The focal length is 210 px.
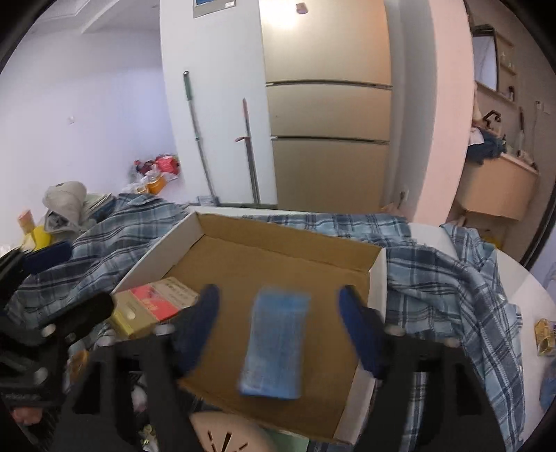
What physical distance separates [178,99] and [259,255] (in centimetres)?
161.0

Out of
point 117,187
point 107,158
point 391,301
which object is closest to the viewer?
point 391,301

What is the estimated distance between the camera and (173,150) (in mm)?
2953

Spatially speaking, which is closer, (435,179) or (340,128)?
(340,128)

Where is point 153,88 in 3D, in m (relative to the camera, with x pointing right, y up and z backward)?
(-1.821, 2.113, -2.217)

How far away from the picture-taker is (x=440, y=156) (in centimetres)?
78.0

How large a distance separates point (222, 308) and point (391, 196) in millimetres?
1527

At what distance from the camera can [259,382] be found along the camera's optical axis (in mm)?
122

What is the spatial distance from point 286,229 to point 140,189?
102.22 inches

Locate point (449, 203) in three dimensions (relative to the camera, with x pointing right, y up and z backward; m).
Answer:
(0.970, 0.163, -0.906)

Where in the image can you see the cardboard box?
(278, 264)

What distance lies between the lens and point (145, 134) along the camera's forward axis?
2.390 m

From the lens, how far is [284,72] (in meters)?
0.682

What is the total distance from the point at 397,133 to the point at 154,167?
261.2cm

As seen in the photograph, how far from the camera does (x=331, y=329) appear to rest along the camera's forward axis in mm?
176

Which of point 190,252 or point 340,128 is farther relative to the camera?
point 340,128

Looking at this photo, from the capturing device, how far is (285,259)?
24.8 cm

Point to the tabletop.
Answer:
(521,278)

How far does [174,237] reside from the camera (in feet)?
0.798
